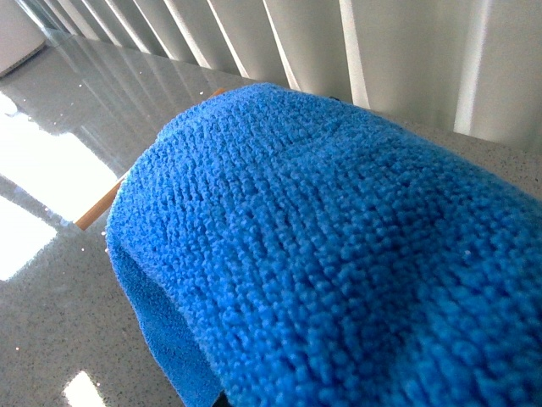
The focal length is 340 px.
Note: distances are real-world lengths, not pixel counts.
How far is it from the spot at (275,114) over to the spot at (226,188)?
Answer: Around 2.7 centimeters.
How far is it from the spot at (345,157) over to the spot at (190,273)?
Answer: Around 4.0 centimeters.
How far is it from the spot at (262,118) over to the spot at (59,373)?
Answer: Around 49.0 centimeters.
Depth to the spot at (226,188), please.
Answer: Around 7.3 centimeters.
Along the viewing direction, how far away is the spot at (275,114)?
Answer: Roughly 8.7 centimeters from the viewpoint.
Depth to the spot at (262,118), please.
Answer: Looks like 8.7 centimeters.
